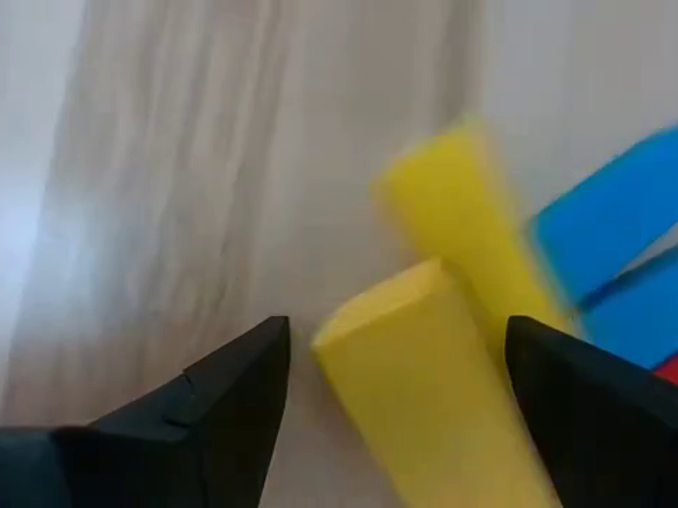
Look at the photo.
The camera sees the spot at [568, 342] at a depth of 3 inches.
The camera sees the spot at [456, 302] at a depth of 3 inches.
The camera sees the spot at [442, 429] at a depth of 4 inches.
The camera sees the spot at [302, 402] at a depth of 4 inches.
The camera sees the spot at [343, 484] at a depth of 4 inches.
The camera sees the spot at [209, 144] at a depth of 4 inches.
